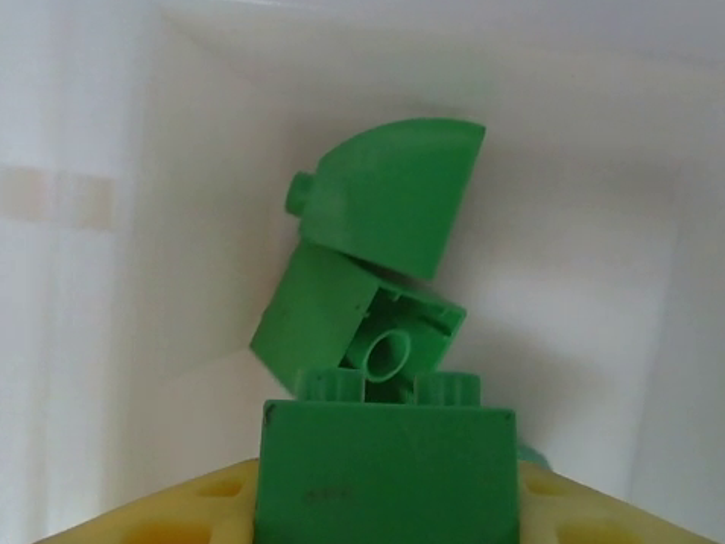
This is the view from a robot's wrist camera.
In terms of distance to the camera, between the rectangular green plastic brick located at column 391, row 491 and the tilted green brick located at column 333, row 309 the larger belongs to the tilted green brick.
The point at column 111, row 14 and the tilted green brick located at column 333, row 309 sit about 2.7 inches from each other.
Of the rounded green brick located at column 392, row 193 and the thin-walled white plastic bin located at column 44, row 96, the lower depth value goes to the thin-walled white plastic bin.
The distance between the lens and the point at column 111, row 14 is 2.8 inches.
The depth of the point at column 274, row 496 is 2.7 inches.
